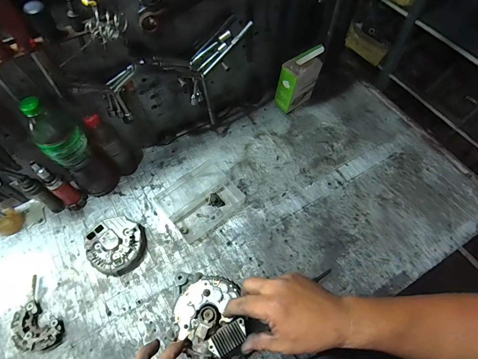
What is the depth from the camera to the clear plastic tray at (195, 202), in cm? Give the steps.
Edges: (171, 222), (229, 178)
Real span across the view ~ 16.3 cm
Apparent span = sqrt((229 - 171)**2 + (222 - 178)**2) = 73 px
Focal length ~ 300 px
Depth = focal length * real span / apparent span = 300 * 16.3 / 73 = 67.0 cm
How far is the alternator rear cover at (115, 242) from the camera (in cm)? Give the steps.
Edges: (84, 245), (145, 245)
Real span across the view ~ 12.6 cm
Apparent span = 145 - 84 = 61 px
Depth = focal length * real span / apparent span = 300 * 12.6 / 61 = 62.0 cm
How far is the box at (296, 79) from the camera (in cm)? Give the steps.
Edges: (312, 47), (287, 113)
Real span across the view ~ 17.6 cm
Apparent span = sqrt((312 - 287)**2 + (113 - 47)**2) = 71 px
Depth = focal length * real span / apparent span = 300 * 17.6 / 71 = 74.4 cm
